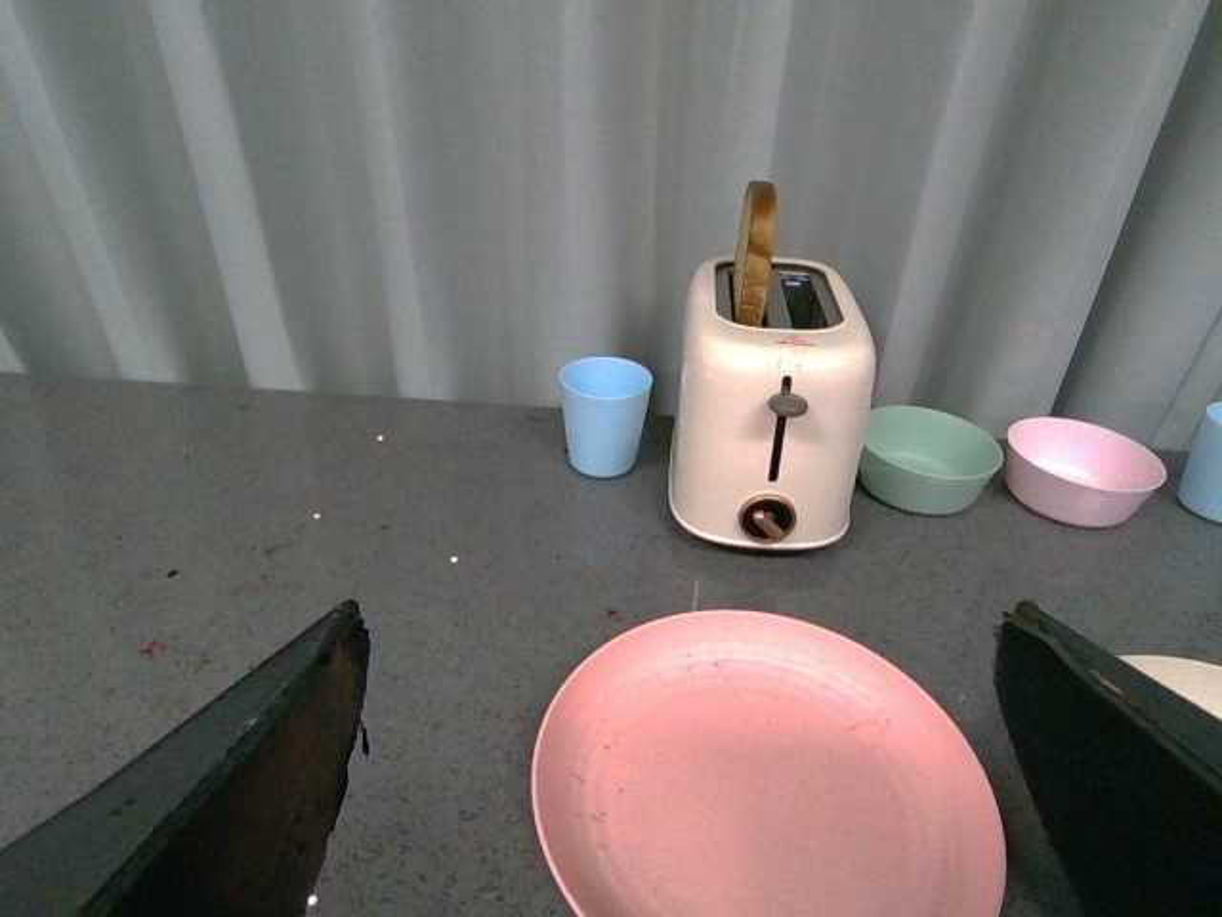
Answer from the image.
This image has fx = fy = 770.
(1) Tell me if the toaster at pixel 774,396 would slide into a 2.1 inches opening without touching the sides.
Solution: No
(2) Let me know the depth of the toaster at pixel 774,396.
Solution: 48.1 centimeters
